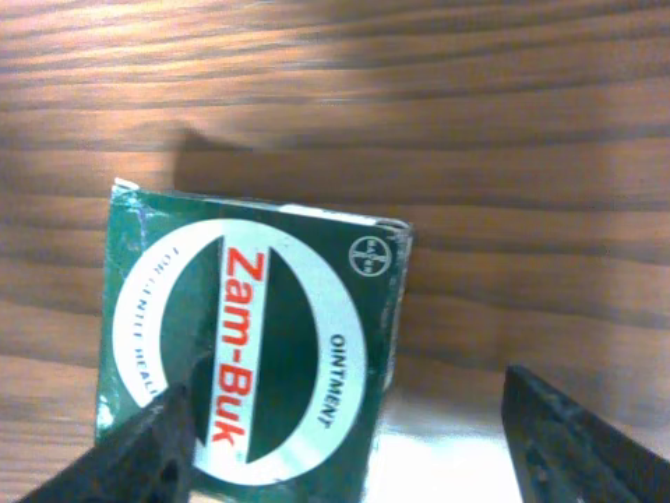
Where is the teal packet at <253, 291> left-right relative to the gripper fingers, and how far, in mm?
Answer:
15 to the left
